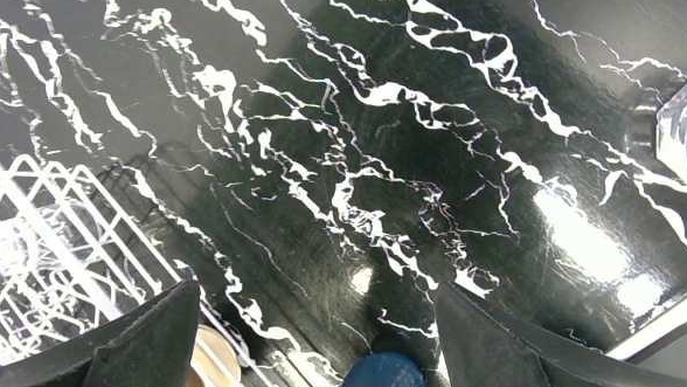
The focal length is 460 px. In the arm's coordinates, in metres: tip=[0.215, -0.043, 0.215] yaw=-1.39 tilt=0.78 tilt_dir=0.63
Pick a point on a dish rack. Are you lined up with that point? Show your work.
Dish rack: pixel (84, 274)
Spot straight below the gripper: (429, 209)
Offset right in the image ~ -0.223 m
Offset up in the image ~ -0.043 m
Image right, in the arm's axes = (cos(yaw), sin(yaw)) = (cos(-1.39), sin(-1.39)) = (0.180, -0.984)
Image up, in the arm's axes = (-sin(yaw), cos(yaw)) = (0.984, 0.180)
Move = offset right * image right + offset up * image up = -0.223 * (0.180, -0.984) + (-0.043) * (0.984, 0.180) = (-0.082, 0.212) m
Goal = tip + move = (0.215, -0.043) + (-0.082, 0.212) = (0.133, 0.169) m
Length of the move = sqrt((-0.082)**2 + 0.212**2) = 0.227 m
Lined up (within 0.02 m)? 0.227 >= 0.02, so no
